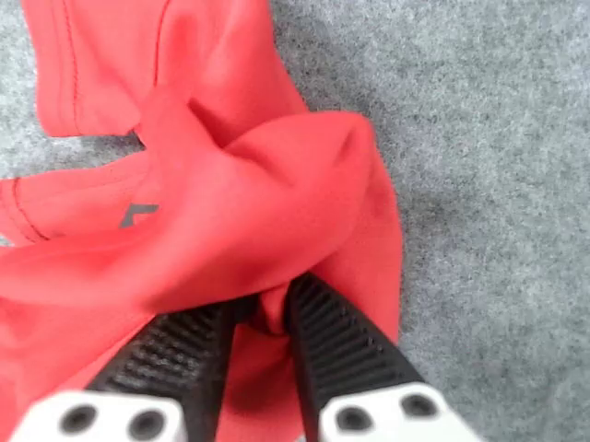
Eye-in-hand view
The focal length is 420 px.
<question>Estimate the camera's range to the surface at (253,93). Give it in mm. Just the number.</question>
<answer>122</answer>
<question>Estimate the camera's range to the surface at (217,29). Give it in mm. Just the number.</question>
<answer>120</answer>
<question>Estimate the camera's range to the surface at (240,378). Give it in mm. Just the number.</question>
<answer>125</answer>
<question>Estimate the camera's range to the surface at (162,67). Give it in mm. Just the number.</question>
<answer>127</answer>
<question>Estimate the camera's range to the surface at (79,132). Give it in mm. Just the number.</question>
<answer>138</answer>
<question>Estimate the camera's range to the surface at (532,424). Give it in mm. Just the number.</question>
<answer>145</answer>
